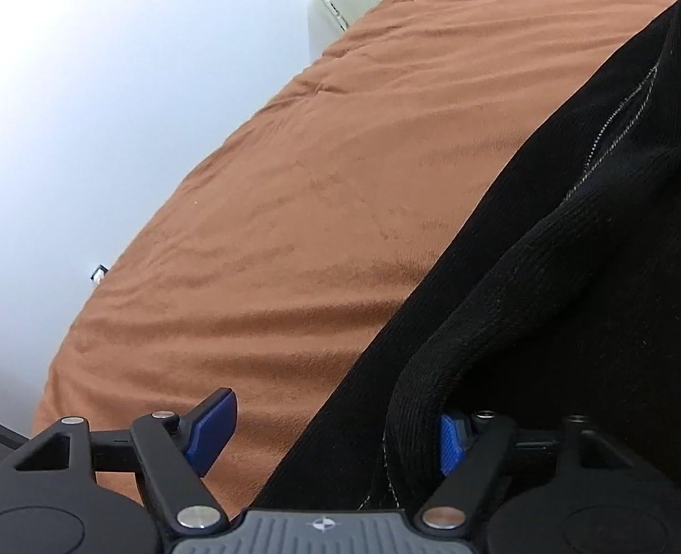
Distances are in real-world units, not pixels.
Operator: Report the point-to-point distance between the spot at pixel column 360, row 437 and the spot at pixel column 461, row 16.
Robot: approximately 21.4 inches
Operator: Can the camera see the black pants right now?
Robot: yes
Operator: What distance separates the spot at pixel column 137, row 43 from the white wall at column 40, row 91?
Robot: approximately 17.8 inches
